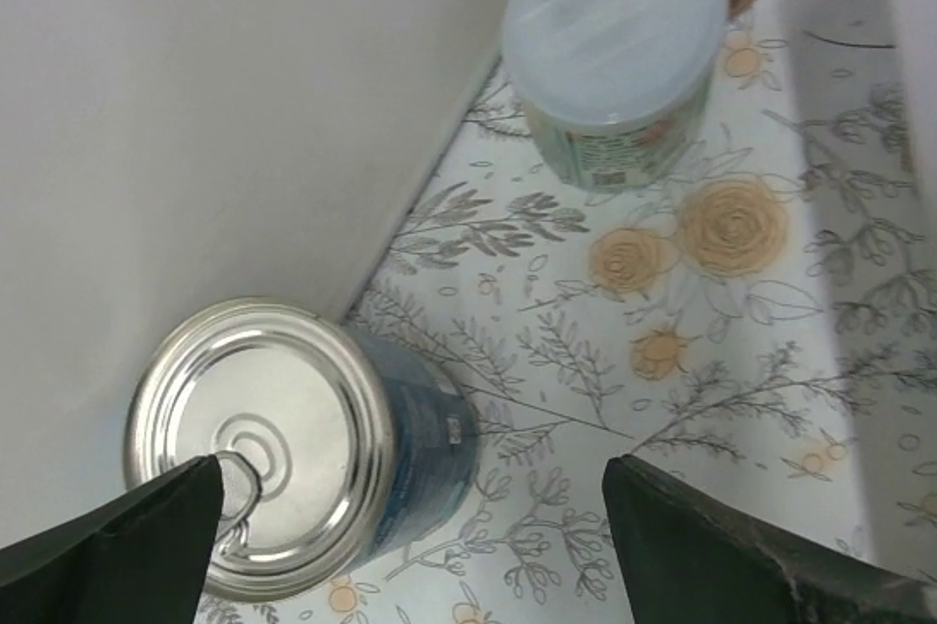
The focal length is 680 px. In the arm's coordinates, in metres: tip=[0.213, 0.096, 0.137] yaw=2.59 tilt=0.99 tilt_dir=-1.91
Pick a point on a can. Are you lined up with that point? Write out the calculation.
Can: pixel (348, 432)
Spot straight below the gripper: (518, 456)
Gap right in the image ≈ -0.025 m
Gap up in the image ≈ 0.009 m
Image right, in the arm's axes = (cos(yaw), sin(yaw)) = (cos(2.59), sin(2.59)) = (-0.852, 0.524)
Image up, in the arm's axes = (-sin(yaw), cos(yaw)) = (-0.524, -0.852)
Move = gap right × image right + gap up × image up = -0.025 × (-0.852, 0.524) + 0.009 × (-0.524, -0.852) = (0.017, -0.021) m
New position = tip + move = (0.213, 0.096) + (0.017, -0.021) = (0.230, 0.075) m
Length of the move = √(0.017² + (-0.021)²) = 0.027 m
Lined up (within 0.02 m)? 0.027 ≥ 0.02, so no
